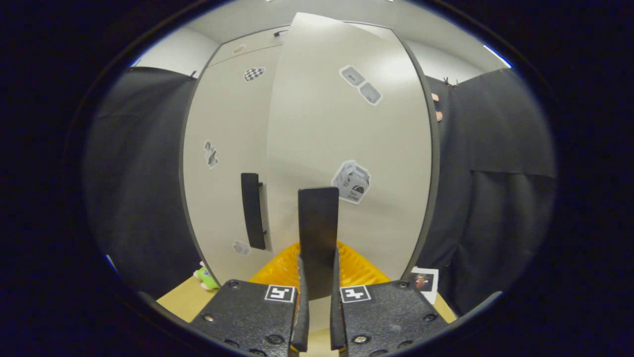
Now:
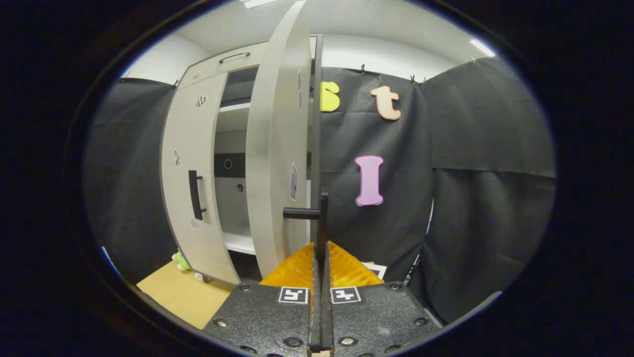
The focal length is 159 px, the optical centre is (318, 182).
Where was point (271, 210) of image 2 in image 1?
moved
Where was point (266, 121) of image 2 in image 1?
moved
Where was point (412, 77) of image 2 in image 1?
[445, 79]
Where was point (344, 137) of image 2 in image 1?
hidden
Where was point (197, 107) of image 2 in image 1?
[248, 82]
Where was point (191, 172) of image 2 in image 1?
[246, 176]
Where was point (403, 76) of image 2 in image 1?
[438, 78]
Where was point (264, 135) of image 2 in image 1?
moved
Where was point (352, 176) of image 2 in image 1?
hidden
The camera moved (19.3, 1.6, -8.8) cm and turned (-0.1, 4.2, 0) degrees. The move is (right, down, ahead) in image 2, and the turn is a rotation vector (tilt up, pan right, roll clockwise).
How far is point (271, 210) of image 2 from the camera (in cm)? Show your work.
Same point in image 1: it moved, so can't triangulate
Depth by eye ≈ 9.3 cm
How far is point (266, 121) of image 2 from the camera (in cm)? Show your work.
Same point in image 1: it moved, so can't triangulate
Depth by eye ≈ 8.3 cm
